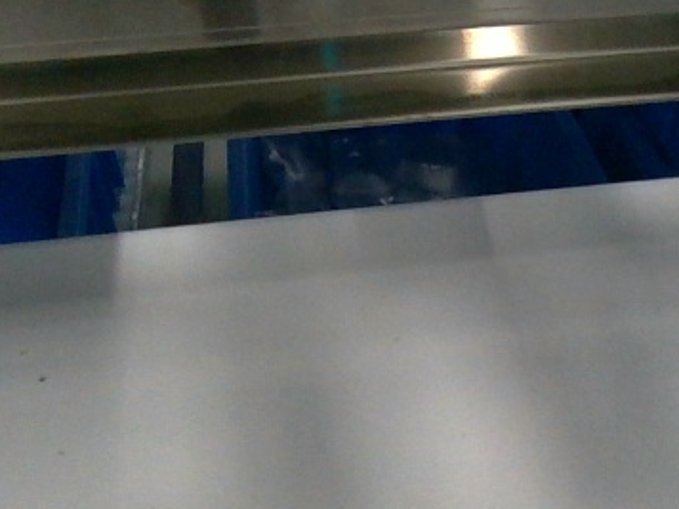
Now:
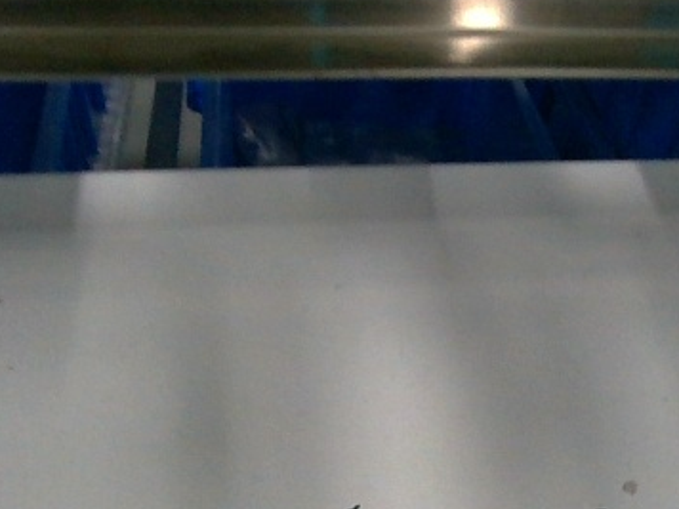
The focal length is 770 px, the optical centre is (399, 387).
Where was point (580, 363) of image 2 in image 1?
[664, 405]
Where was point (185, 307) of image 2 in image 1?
[237, 373]
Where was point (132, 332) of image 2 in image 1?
[183, 404]
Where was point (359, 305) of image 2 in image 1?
[420, 358]
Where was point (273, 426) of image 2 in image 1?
[340, 498]
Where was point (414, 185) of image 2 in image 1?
[467, 221]
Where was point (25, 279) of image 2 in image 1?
[69, 353]
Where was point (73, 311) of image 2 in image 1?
[120, 385]
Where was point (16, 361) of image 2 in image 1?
[65, 443]
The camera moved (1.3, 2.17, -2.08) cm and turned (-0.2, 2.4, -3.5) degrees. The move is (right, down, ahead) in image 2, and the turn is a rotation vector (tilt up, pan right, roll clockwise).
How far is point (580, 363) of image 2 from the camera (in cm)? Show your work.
Match in image 1: (664, 405)
Lens distortion: small
Corrected for the turn = (664, 405) rotated by (0.2, -2.4, 3.5) degrees = (627, 417)
Shift in y = 417 − 363 = 54 px
Pixels from centre = 417 − 387 = 30 px
Depth = (focal length × move down − pixels from centre × move ahead) / shift = (770 × 2.17 − 30 × (-2.08)) / 54 = (1670.9 − (-62.4)) / 54 = 1733.3 / 54 = 32.1 cm
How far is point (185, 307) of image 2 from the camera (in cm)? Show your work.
Match in image 1: (237, 373)
Lens distortion: small
Corrected for the turn = (237, 373) rotated by (0.2, -2.4, 3.5) degrees = (204, 359)
Shift in y = 359 − 307 = 52 px
Pixels from centre = 359 − 387 = -28 px
Depth = (focal length × move down − pixels from centre × move ahead) / shift = (770 × 2.17 − (-28) × (-2.08)) / 52 = (1670.9 − 58.24) / 52 = 1612.66 / 52 = 31.0 cm
